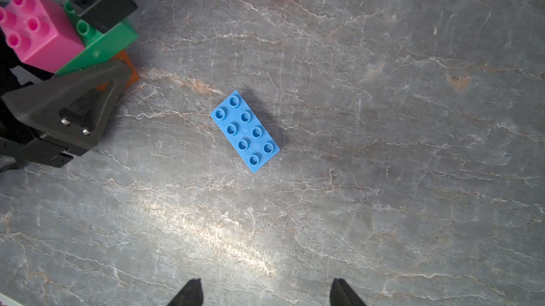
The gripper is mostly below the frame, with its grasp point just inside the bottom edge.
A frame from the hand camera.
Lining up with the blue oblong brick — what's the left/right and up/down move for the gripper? 1.8 centimetres to the left / 3.9 centimetres up
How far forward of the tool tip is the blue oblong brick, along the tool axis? 11.8 centimetres
